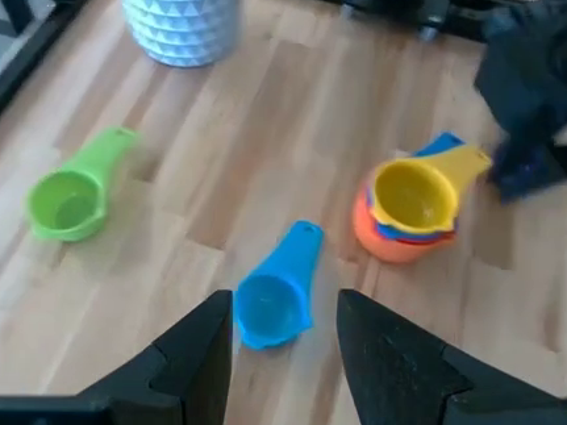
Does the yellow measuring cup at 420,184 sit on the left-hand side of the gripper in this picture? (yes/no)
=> no
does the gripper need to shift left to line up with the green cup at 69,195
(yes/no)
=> yes
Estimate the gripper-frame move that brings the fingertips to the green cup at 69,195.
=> It's 18.5cm to the left, 4.6cm down and 29.8cm forward in the gripper's frame.
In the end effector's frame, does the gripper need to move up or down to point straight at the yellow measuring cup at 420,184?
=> Go down.
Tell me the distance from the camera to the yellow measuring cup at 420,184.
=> Its depth is about 38.8cm.
